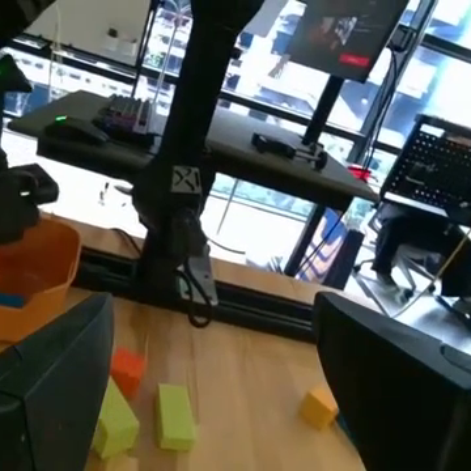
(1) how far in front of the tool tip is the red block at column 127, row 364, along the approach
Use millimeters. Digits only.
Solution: 237
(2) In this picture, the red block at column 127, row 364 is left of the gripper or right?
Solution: left
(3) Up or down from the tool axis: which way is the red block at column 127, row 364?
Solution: down
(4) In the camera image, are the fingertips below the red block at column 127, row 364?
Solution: no
